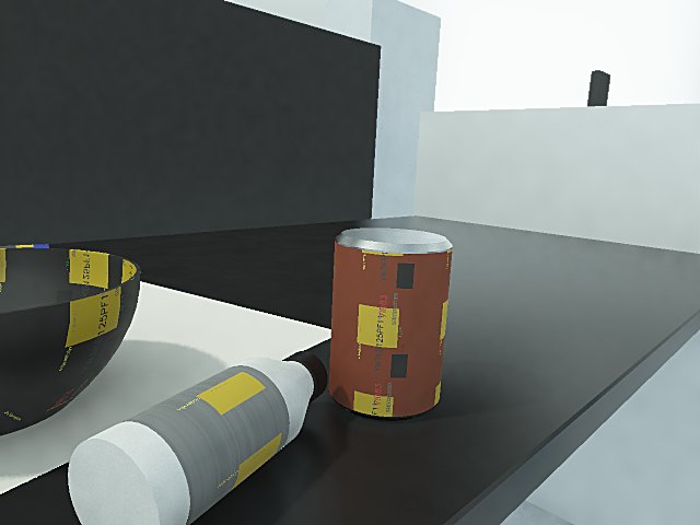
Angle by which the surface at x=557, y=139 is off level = 90°
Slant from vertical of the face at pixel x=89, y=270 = 9°
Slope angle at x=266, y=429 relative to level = 76°
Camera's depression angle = 11°
